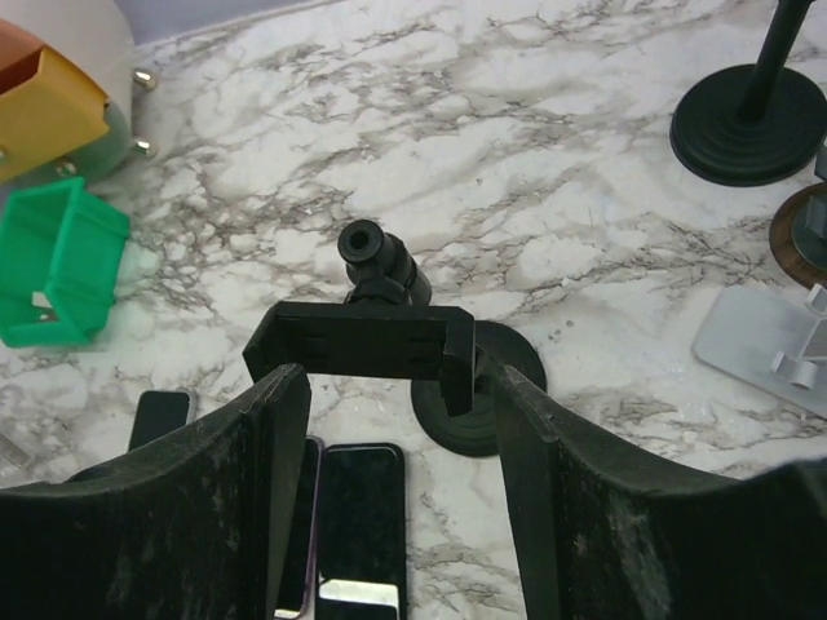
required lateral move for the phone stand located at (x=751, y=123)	right
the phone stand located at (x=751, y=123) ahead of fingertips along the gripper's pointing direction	29.8 cm
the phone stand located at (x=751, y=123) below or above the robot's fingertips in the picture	above
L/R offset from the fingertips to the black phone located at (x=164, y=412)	25.0 cm left
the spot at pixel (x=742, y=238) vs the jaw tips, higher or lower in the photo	higher
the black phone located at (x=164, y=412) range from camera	51.0 cm
